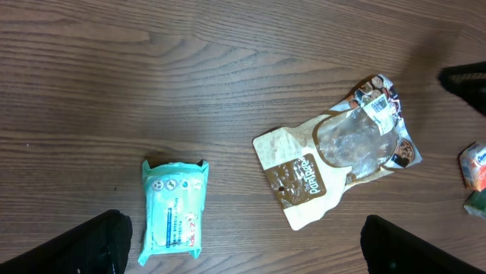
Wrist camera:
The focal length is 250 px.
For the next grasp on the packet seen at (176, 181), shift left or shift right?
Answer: The lateral correction needed for the packet seen at (176, 181) is to the left.
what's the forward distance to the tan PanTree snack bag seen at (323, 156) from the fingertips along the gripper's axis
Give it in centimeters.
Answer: The along-axis distance from the fingertips to the tan PanTree snack bag seen at (323, 156) works out to 24.7 cm.
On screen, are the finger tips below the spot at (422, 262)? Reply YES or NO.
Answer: NO.
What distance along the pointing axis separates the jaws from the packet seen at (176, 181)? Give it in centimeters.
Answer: In the gripper's forward direction, the gap from the tips to the packet seen at (176, 181) measures 16.8 cm.
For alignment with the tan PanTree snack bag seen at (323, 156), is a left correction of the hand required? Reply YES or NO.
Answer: NO
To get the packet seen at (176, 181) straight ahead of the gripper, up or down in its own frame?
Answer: For pointing at the packet seen at (176, 181), the required vertical shift in the tool frame is down.
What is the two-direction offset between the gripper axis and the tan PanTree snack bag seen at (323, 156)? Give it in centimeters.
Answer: To center the tan PanTree snack bag seen at (323, 156) on the tool axis, the gripper moves 11.7 cm to the right and 11.4 cm down.
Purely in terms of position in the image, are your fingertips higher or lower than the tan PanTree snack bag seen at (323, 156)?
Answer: In the image, the fingertips appear lower than the tan PanTree snack bag seen at (323, 156).
